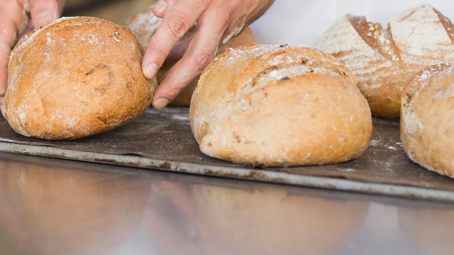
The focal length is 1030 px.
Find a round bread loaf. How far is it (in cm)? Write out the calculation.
Location: (279, 108)
Opposite edges: (192, 99), (369, 115)
Span in pixels = √((369 - 192)² + (115 - 99)²) = 178 px
Physical span ≈ 19.0 cm
Depth = focal length · physical span / span in pixels = 1030 · 19.0 / 178 = 109.9 cm
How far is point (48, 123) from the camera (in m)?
1.147
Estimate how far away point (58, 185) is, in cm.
106.0
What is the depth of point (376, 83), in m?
1.261
